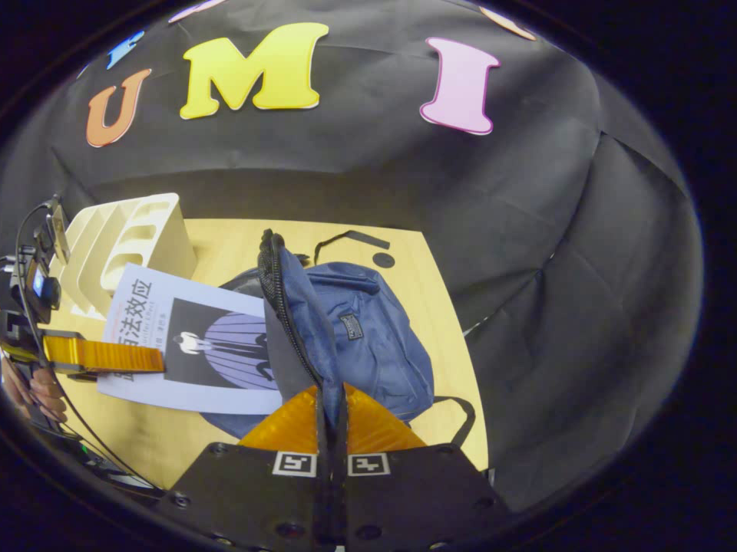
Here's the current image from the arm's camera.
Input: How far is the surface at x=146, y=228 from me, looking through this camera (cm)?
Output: about 33.2 centimeters
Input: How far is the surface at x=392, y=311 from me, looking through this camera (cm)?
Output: about 43.0 centimeters
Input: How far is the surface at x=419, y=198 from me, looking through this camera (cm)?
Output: about 63.2 centimeters
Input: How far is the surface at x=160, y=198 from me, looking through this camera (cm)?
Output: about 36.2 centimeters
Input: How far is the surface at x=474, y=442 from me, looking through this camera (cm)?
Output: about 31.4 centimeters
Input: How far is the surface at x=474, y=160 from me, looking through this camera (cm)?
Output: about 52.9 centimeters
